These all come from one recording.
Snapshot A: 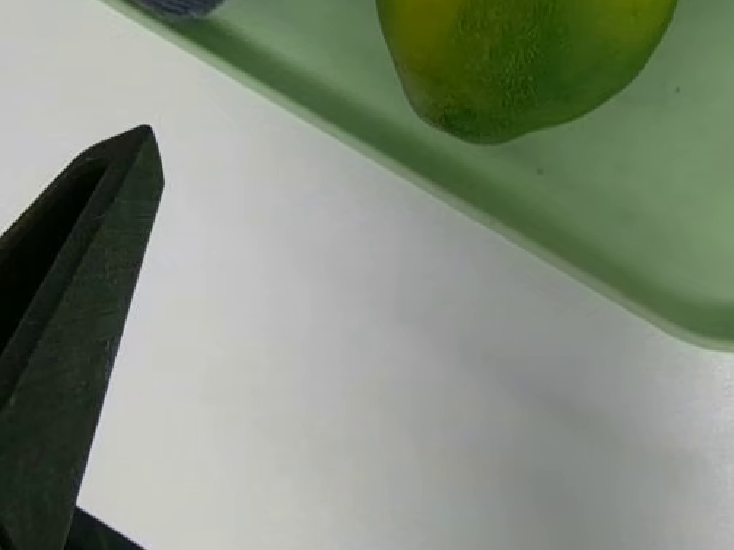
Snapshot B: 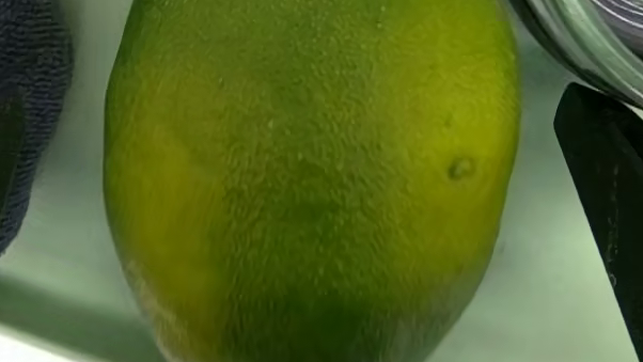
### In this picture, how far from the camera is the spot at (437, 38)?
Its depth is about 8.9 cm.

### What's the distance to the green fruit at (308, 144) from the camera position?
Its depth is about 8.6 cm.

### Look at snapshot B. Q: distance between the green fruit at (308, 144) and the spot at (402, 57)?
roughly 1.6 cm

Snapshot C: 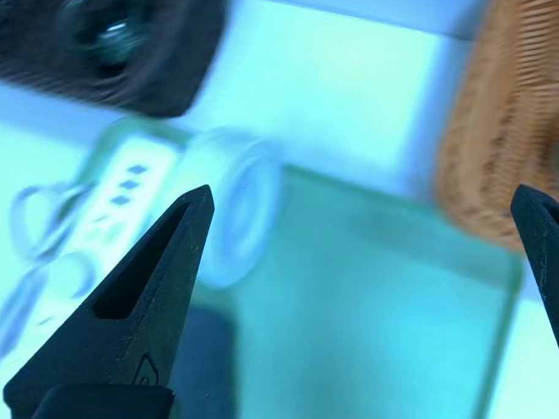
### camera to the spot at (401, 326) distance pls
That's 29.0 cm.

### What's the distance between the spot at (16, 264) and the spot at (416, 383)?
Approximately 35.5 cm.

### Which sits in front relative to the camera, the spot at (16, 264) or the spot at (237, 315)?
It's the spot at (237, 315).

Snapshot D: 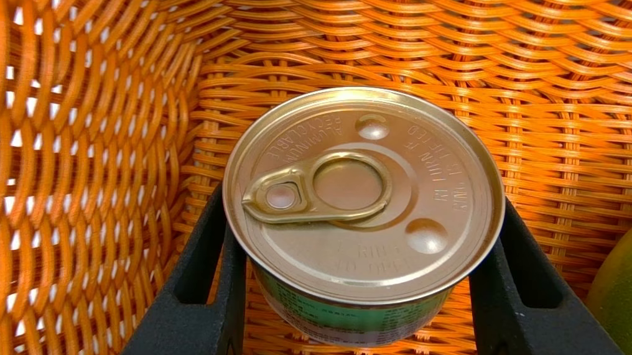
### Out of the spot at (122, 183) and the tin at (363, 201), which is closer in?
Closer: the tin at (363, 201)

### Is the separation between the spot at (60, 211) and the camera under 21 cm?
Yes.

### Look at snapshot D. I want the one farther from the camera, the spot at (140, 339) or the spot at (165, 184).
It's the spot at (165, 184).

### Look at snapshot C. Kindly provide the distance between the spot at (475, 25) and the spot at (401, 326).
Close to 26.5 cm.

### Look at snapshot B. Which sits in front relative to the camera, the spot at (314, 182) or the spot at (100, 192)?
Closer: the spot at (314, 182)

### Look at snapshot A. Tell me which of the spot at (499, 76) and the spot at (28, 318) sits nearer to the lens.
That's the spot at (28, 318).

